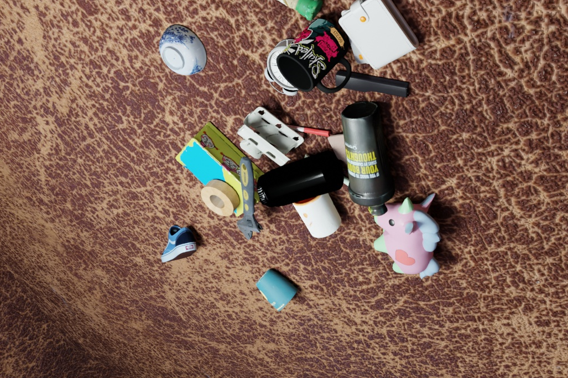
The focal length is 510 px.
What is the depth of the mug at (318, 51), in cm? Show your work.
Edges: (291, 85), (344, 36)
True size parallel to the image plane ~ 12.4 cm
Size in the image = sqrt((344 - 291)**2 + (85 - 36)**2) = 72 px
Distance = focal length * true size / size in the image = 510 * 12.4 / 72 = 87.8 cm
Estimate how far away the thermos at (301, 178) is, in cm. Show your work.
Edges: (258, 193), (346, 167)
True size parallel to the image plane ~ 20.0 cm
Size in the image = sqrt((346 - 258)**2 + (193 - 167)**2) = 92 px
Distance = focal length * true size / size in the image = 510 * 20.0 / 92 = 110.9 cm
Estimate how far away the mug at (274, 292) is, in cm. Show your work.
Edges: (262, 276), (290, 301)
True size parallel to the image plane ~ 11.1 cm
Size in the image = sqrt((290 - 262)**2 + (301 - 276)**2) = 38 px
Distance = focal length * true size / size in the image = 510 * 11.1 / 38 = 149.0 cm
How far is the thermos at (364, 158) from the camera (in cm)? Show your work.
Edges: (362, 101), (374, 215)
True size parallel to the image plane ~ 22.6 cm
Size in the image = sqrt((374 - 362)**2 + (215 - 101)**2) = 115 px
Distance = focal length * true size / size in the image = 510 * 22.6 / 115 = 100.2 cm
